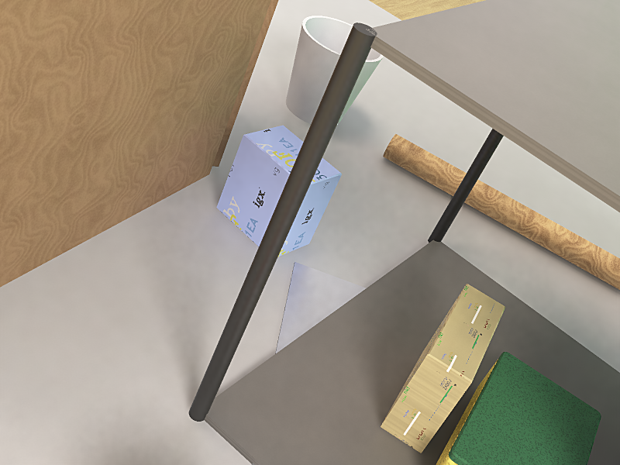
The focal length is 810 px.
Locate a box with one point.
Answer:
[266, 184]

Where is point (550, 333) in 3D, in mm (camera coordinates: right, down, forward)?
(188, 79, 635)

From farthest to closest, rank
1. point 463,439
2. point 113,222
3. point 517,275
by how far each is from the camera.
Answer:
1. point 517,275
2. point 113,222
3. point 463,439

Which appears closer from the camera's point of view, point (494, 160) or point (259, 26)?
point (259, 26)

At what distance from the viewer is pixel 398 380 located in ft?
1.74

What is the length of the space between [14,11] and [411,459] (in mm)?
324

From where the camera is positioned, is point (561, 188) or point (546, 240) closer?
point (546, 240)

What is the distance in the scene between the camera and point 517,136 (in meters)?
0.30

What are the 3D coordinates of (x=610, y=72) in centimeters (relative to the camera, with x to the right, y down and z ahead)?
(14.5, -7.7, 39.3)

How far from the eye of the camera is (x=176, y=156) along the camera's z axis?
575 millimetres

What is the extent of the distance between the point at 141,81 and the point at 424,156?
13.38 inches

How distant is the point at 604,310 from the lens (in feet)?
2.30

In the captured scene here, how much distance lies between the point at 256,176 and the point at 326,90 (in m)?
0.25

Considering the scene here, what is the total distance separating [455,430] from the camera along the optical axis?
1.648ft

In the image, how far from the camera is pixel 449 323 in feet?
1.58

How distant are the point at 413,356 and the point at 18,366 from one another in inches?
10.08

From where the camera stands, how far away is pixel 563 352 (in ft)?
2.04

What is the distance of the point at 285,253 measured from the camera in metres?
0.60
